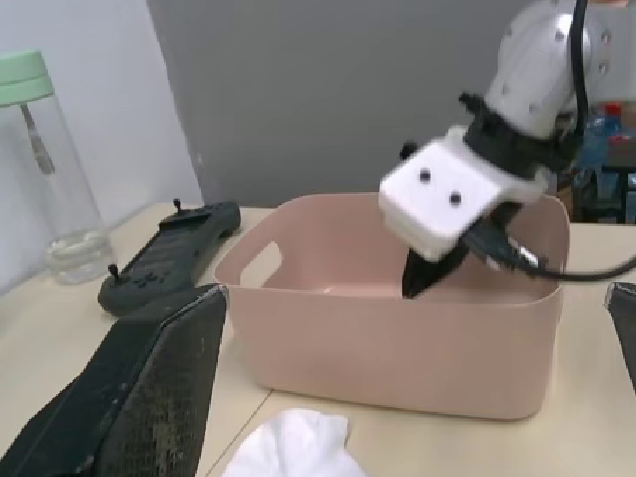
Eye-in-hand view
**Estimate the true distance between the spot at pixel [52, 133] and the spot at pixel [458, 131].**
approx. 18.6 inches

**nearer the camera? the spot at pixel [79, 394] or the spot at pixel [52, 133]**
the spot at pixel [79, 394]

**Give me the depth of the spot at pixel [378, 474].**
approx. 12.9 inches

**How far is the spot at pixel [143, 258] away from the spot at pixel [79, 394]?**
approx. 22.1 inches

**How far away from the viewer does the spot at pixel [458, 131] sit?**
approx. 12.0 inches

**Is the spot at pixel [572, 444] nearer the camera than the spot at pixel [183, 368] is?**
no

